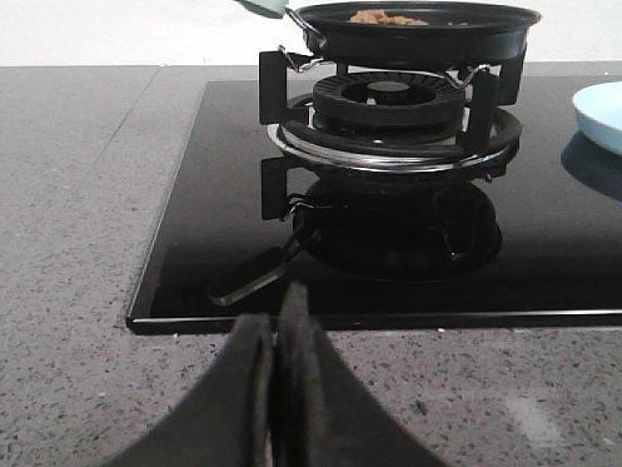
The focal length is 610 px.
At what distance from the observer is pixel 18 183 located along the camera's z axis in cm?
38.2

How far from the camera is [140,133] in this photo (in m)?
0.477

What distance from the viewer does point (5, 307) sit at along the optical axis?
260 mm

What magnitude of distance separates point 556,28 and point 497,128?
1.118ft

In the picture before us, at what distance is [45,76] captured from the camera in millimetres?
640

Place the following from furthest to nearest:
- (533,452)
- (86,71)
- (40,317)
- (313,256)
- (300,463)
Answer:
(86,71) → (313,256) → (40,317) → (533,452) → (300,463)

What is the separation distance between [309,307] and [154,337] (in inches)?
2.54

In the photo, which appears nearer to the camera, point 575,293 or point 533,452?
point 533,452

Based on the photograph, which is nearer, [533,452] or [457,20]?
[533,452]

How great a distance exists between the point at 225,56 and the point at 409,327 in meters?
0.526

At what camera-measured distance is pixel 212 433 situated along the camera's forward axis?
7.4 cm

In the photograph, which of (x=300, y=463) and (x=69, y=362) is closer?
(x=300, y=463)

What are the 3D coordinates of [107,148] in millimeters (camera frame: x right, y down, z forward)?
(-149, -62, 443)

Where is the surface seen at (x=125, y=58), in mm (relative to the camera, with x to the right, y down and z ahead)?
(-210, -199, 687)

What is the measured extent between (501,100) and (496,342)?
0.915 feet

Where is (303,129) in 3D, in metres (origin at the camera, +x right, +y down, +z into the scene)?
(-0.005, -0.071, 0.418)

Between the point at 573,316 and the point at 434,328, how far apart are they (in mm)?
58

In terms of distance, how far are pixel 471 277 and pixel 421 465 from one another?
217 mm

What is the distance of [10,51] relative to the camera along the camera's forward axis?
672 millimetres

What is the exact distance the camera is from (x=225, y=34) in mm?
685

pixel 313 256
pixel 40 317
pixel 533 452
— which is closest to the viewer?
pixel 533 452

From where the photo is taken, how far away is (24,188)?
0.376 meters

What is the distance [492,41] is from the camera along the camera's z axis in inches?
14.47
